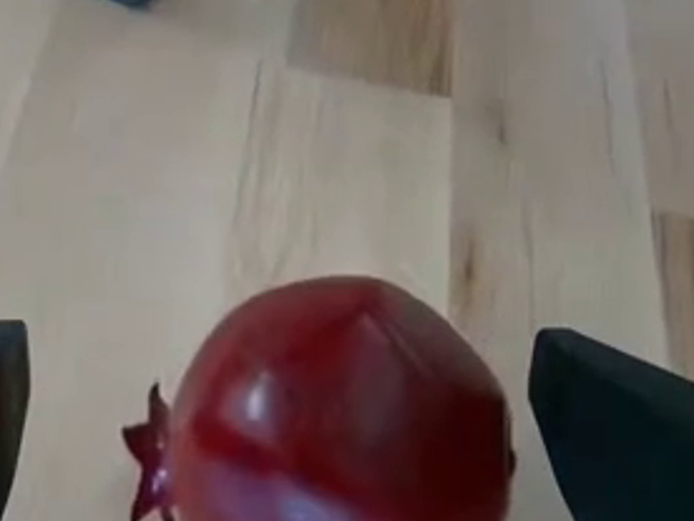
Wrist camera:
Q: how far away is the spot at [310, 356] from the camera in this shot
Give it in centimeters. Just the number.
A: 10.5
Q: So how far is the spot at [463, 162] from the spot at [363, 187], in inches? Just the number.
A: 1.0
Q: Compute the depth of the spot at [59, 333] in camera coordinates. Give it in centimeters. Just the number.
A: 14.0
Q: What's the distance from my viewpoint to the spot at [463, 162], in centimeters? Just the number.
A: 18.1
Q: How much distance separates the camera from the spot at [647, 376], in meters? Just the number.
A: 0.094
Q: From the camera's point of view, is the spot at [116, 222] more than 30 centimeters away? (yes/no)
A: no
